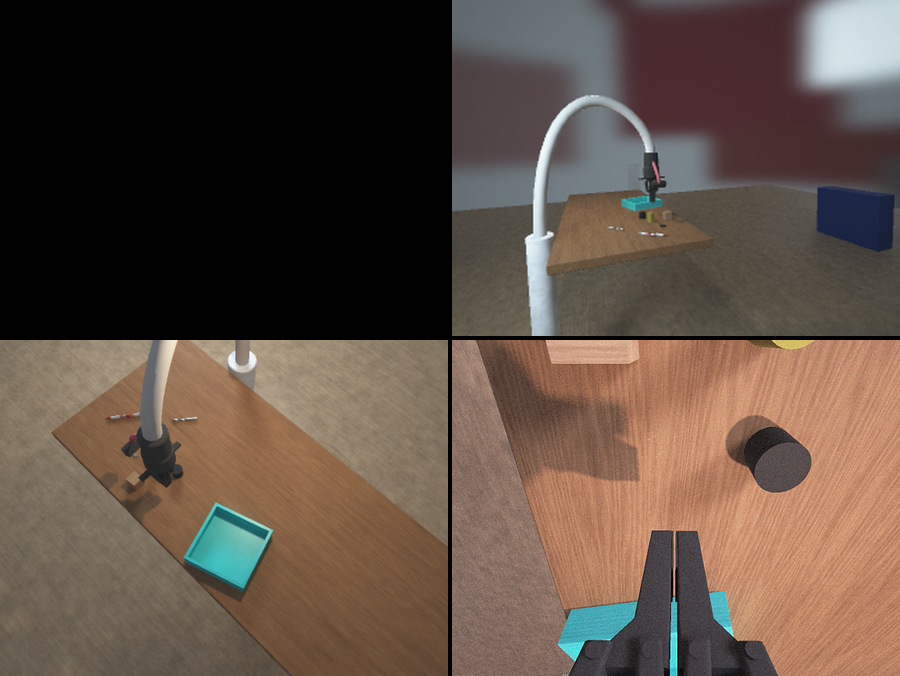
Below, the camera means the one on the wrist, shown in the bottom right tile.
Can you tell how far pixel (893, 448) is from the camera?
0.15 m
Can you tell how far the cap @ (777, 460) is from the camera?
0.13 m
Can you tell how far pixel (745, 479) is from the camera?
0.17 m
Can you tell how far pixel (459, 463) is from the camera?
0.94 m
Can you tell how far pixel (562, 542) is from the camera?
0.21 m
